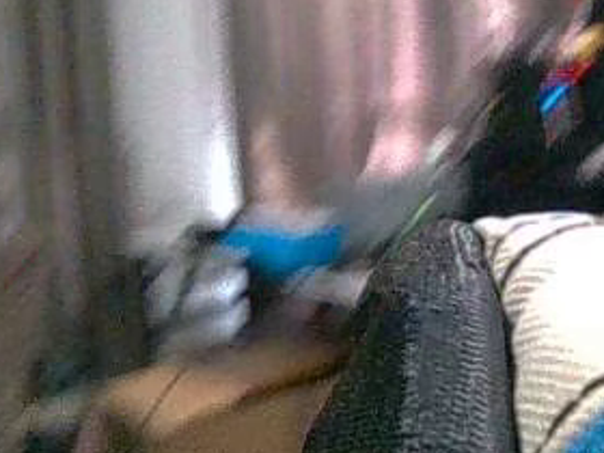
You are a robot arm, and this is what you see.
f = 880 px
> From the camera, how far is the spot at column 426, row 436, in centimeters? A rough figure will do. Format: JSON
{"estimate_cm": 6}
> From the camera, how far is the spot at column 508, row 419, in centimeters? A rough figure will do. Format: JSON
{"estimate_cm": 6}
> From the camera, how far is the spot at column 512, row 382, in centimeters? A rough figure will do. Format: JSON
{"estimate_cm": 7}
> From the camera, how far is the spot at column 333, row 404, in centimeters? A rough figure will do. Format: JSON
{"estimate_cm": 7}
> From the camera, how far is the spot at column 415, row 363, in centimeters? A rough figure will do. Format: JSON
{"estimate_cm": 6}
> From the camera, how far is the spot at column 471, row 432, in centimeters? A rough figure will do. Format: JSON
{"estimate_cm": 6}
